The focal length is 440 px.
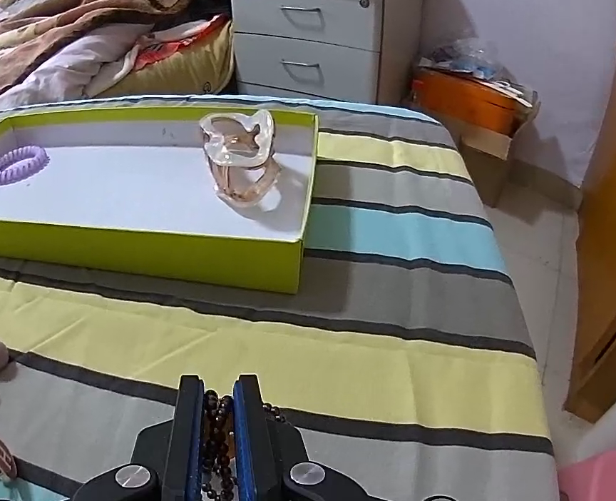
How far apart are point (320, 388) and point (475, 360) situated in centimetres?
7.7

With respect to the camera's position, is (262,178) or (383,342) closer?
(383,342)

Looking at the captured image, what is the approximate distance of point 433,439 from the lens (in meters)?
0.164

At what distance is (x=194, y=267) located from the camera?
21.2 centimetres

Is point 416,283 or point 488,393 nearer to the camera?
point 488,393

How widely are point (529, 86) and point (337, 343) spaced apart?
1311 mm

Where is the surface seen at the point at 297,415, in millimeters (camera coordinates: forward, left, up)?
(169, 2, -66)

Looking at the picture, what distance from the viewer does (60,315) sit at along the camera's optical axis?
7.74 inches

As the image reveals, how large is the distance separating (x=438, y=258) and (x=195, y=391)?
0.181 m

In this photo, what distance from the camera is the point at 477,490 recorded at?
0.147 metres

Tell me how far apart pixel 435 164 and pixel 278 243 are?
190 mm

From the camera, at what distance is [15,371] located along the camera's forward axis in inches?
6.58

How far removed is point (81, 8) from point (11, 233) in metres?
1.033

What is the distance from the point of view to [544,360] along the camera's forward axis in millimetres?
828

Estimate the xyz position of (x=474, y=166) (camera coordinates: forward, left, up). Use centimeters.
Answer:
(115.0, -47.1, 23.3)

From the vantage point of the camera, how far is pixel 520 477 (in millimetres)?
150

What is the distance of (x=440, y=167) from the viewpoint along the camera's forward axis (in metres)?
0.332

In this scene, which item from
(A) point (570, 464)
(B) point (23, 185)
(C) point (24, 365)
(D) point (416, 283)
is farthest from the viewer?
(A) point (570, 464)

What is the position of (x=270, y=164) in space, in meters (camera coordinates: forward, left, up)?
(0.260, 0.021, 0.052)

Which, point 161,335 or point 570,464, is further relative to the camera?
point 570,464

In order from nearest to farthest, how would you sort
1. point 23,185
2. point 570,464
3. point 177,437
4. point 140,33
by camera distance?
point 177,437 < point 23,185 < point 570,464 < point 140,33

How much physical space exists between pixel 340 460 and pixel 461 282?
0.124 m

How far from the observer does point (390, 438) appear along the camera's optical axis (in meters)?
0.164
